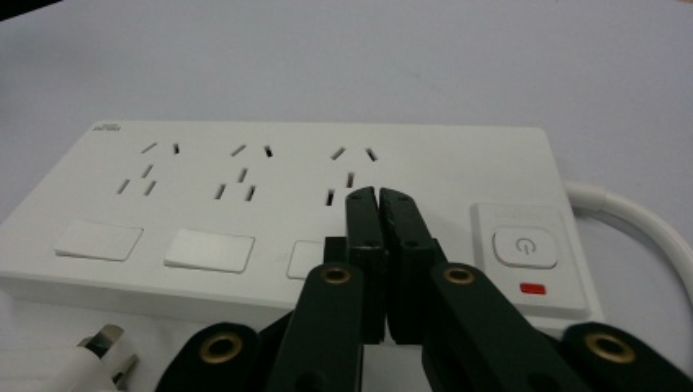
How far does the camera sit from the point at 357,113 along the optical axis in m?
0.20

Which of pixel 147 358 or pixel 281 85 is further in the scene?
pixel 281 85

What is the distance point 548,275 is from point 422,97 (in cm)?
12.8

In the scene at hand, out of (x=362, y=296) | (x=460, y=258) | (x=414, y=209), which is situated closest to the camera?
(x=362, y=296)

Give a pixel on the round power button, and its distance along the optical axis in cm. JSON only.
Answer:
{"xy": [525, 244], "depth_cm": 10.9}

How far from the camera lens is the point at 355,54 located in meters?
0.24

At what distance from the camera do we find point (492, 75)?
0.684 ft

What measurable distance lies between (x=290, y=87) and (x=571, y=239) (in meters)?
0.17

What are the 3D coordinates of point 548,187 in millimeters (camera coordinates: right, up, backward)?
(71, 3, -123)

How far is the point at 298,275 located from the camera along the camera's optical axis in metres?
0.11

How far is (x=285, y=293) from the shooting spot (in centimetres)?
10.7

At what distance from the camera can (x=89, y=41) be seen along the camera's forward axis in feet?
0.96

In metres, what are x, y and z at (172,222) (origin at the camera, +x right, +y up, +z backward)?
(-0.063, -0.010, -0.129)

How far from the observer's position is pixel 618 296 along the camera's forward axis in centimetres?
12.1

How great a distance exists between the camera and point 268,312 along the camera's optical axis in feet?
0.36

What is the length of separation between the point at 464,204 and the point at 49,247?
0.15m

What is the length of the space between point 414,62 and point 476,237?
0.490 feet

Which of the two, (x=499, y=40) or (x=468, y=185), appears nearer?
(x=468, y=185)
